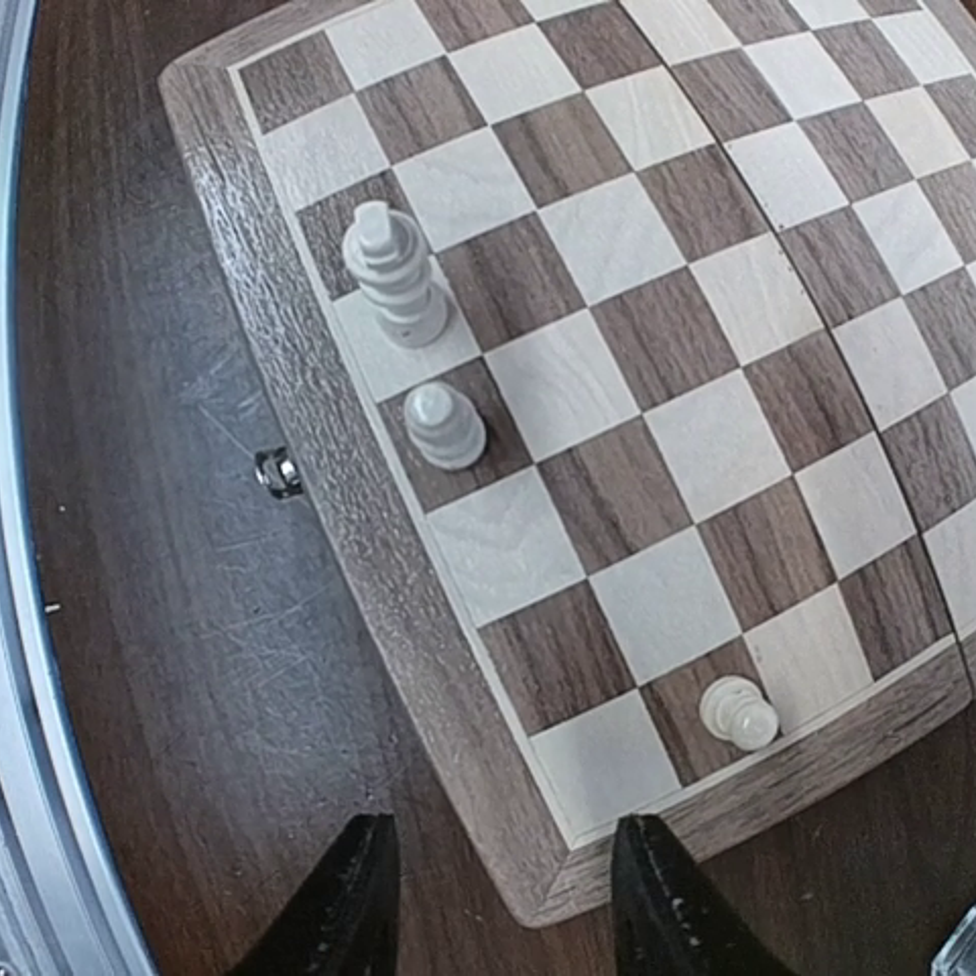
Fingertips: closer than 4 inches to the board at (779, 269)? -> no
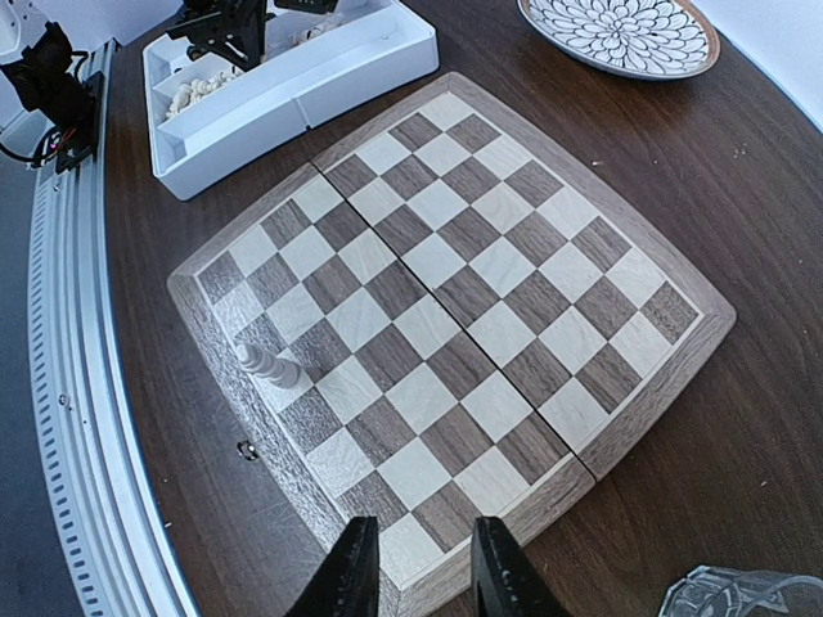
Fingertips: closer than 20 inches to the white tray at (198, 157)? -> yes
